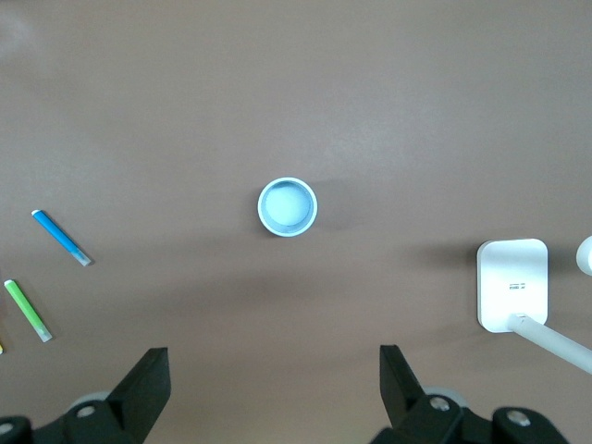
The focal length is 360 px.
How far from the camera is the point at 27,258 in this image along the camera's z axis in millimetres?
653

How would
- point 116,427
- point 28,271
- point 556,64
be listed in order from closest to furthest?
point 116,427 → point 556,64 → point 28,271

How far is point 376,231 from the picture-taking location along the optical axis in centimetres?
64.0

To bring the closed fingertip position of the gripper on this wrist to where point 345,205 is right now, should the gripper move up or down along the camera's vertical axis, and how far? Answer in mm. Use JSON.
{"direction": "up", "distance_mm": 91}

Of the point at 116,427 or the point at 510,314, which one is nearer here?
the point at 116,427

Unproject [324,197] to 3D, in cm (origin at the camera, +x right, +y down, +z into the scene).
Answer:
(4.6, -4.6, 63.4)

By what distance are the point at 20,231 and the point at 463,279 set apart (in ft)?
2.665

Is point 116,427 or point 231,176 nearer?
point 116,427

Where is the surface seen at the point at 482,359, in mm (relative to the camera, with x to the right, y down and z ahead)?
(345, 255, 665)

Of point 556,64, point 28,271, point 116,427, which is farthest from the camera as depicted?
point 28,271

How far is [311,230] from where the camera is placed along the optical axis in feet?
2.103

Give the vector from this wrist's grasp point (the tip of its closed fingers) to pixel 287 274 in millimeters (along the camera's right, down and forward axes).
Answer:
(-9, 32, 487)

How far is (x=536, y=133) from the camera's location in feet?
2.022

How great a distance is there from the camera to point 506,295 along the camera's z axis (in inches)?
24.85

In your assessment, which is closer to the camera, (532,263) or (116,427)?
(116,427)

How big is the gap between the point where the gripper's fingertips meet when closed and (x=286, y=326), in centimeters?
51.4

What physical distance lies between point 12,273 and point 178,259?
0.313m

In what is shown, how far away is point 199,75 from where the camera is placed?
613 millimetres

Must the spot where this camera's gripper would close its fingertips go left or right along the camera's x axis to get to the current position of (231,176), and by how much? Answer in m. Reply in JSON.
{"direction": "left", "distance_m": 0.107}

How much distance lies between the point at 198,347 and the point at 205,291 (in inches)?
4.28

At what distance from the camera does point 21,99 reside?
621 mm

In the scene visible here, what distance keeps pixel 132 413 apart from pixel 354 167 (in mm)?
557

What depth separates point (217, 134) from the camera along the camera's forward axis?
0.624 meters

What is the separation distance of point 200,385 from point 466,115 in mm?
690

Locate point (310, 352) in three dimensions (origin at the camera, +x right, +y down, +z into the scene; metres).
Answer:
(0.022, 0.242, 0.667)

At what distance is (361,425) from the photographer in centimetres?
68.3

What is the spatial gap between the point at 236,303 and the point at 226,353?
0.326ft
